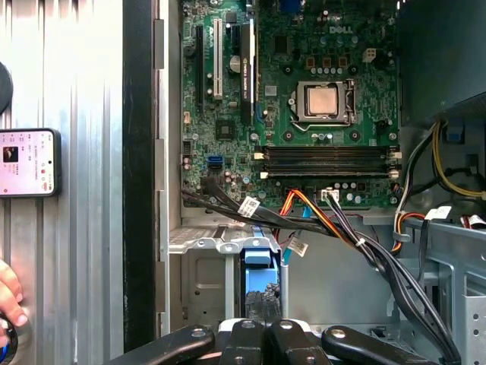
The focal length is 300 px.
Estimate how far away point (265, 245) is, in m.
0.20
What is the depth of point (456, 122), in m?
0.34
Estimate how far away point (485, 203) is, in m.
0.34
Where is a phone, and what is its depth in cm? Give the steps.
Position in the image: (29, 161)
Opposite edges: (30, 128), (30, 196)
Apparent size = 196 - 128 = 68 px
Real size: about 7.8 cm
Distance from the camera = focal length * real size / apparent size = 300 * 7.8 / 68 = 34.4 cm
